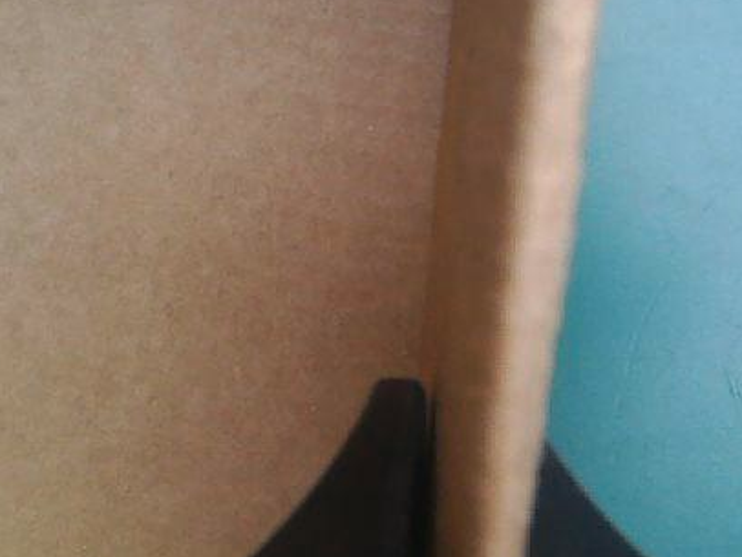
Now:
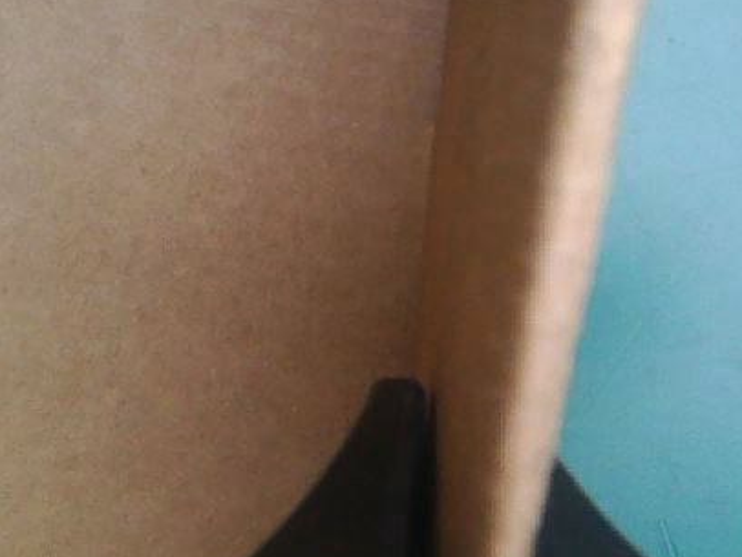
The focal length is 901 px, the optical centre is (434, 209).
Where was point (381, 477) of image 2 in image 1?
on the gripper
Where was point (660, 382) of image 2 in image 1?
[728, 260]
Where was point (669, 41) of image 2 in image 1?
[727, 4]
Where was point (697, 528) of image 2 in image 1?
out of view
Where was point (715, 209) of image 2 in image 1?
out of view
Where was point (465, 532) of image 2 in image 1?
on the gripper
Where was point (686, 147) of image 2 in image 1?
out of view
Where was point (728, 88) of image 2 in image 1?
out of view
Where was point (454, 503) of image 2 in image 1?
on the gripper
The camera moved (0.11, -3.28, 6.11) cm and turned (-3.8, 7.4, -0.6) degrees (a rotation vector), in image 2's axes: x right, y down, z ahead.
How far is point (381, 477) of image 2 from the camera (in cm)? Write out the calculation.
In image 1: it moves with the camera, so can't triangulate
Estimated depth ≈ 9.2 cm
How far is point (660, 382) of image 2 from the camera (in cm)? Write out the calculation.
In image 1: (728, 260)
Lens distortion: small
Corrected for the turn = (728, 260) rotated by (3.8, -7.4, 0.6) degrees = (603, 202)
Shift in y = 202 − 382 = -180 px
Pixels from centre = 202 − 209 = -7 px
Depth = (focal length × move down − pixels from centre × move ahead) / shift = (901 × (-3.28) − (-7) × 6.11) / (-180) = (-2955.28 − (-42.77)) / (-180) = -2912.51 / (-180) = 16.2 cm
